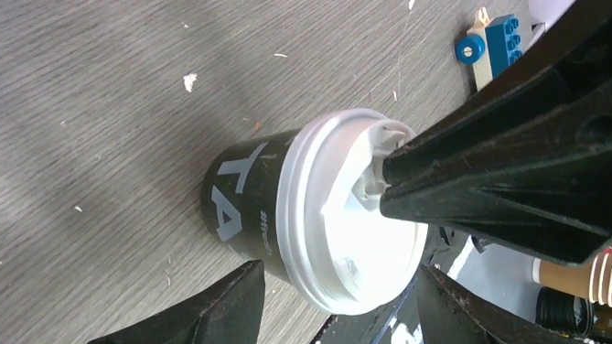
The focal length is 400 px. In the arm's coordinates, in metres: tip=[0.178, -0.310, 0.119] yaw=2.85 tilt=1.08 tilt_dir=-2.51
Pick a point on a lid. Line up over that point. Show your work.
Lid: pixel (352, 251)
Spot straight below the gripper: (339, 269)
Gap right in the picture ≈ 0.007 m
Gap up in the picture ≈ 0.006 m
Picture right, in the arm's axes = (cos(yaw), sin(yaw)) = (cos(2.85), sin(2.85)) = (-0.958, 0.287)
Picture up, in the arm's axes = (-sin(yaw), cos(yaw)) = (-0.287, -0.958)
Move = gap right × picture right + gap up × picture up = 0.007 × (-0.958, 0.287) + 0.006 × (-0.287, -0.958) = (-0.008, -0.004) m
Target = tip + move = (0.178, -0.310) + (-0.008, -0.004) = (0.170, -0.314) m
Distance to move = √((-0.008)² + (-0.004)²) = 0.009 m
Lined up before the move (within 0.02 m)? 0.009 < 0.02, so yes
